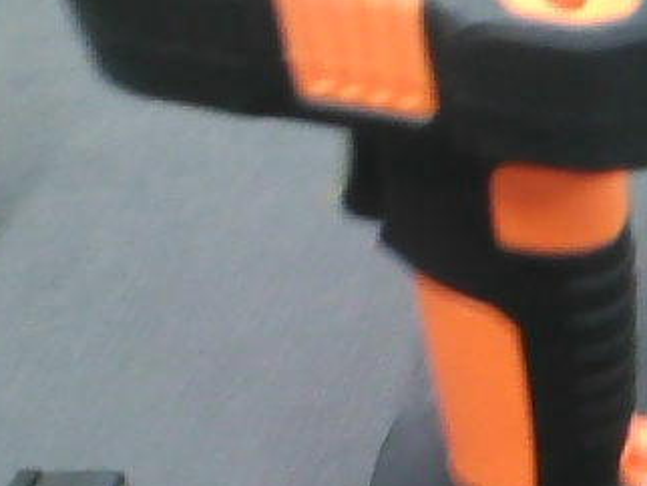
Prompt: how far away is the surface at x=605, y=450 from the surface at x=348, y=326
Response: 11.5 cm

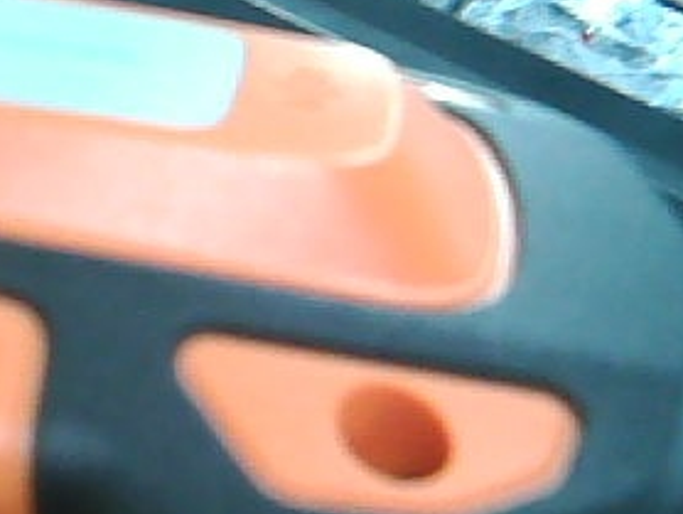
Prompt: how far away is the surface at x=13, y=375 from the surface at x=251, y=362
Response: 1.2 cm

